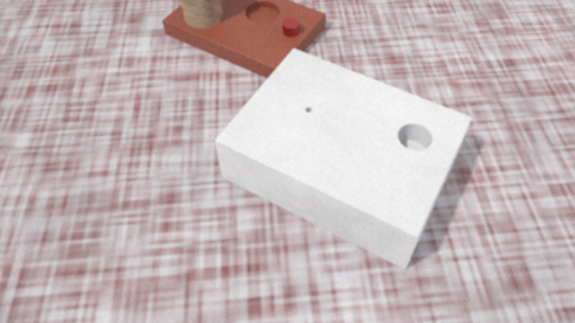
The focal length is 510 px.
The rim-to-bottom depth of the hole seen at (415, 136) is 0.016 m.
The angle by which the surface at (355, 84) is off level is 0°.
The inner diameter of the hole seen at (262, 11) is 0.027 m.
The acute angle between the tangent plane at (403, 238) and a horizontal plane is 89°.
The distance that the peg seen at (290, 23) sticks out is 0.009 m.
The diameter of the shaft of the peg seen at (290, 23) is 0.013 m.
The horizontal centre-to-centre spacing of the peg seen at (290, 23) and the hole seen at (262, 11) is 0.033 m.
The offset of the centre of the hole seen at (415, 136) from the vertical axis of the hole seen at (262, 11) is 0.171 m.
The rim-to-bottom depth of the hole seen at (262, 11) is 0.006 m.
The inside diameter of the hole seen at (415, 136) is 0.020 m.
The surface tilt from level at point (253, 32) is 0°.
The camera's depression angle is 55°.
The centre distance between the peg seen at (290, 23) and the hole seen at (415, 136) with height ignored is 0.138 m.
